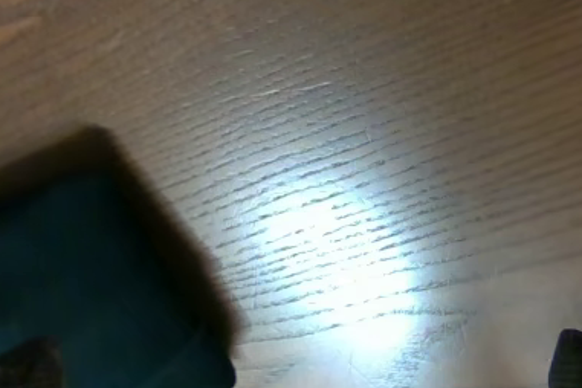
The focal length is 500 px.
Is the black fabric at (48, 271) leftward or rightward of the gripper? left
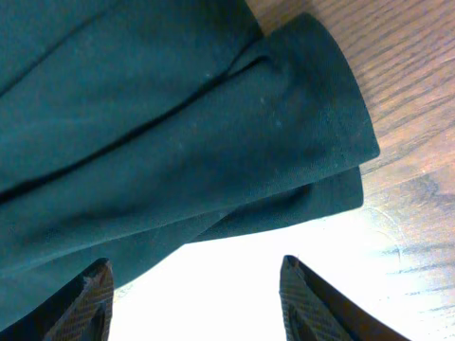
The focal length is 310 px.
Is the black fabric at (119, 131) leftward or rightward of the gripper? left
